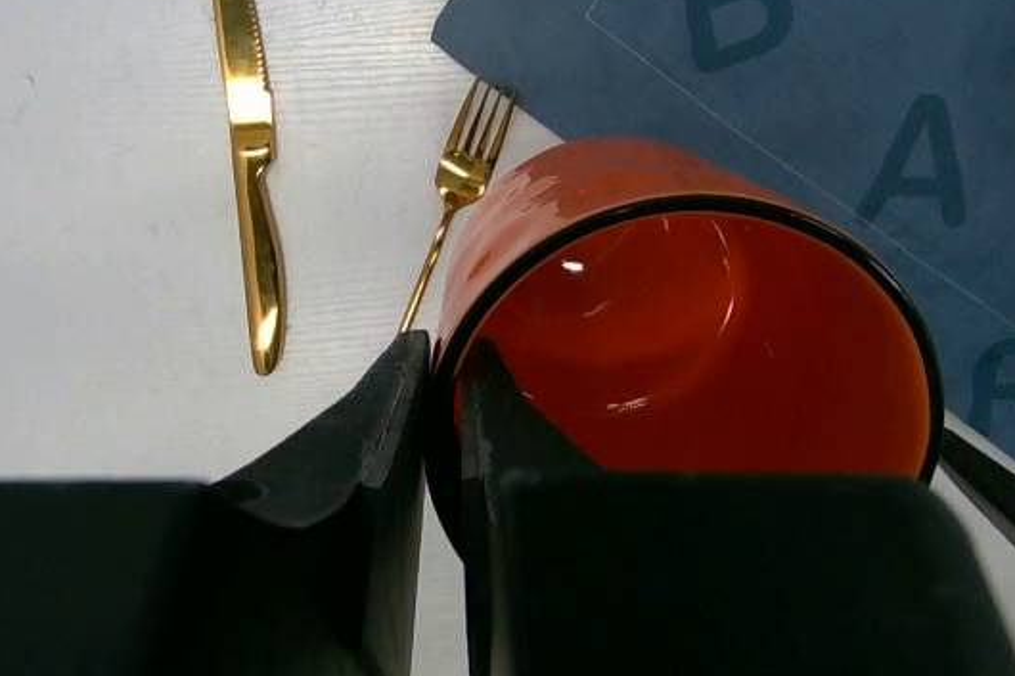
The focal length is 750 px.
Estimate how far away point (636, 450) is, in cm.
18.7
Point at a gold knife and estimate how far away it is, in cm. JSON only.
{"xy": [244, 64], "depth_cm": 32.6}
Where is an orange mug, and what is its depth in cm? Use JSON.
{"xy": [682, 318], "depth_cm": 19.8}
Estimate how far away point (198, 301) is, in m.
0.352
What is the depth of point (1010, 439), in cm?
35.8
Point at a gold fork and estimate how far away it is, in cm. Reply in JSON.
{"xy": [470, 156], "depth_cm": 33.3}
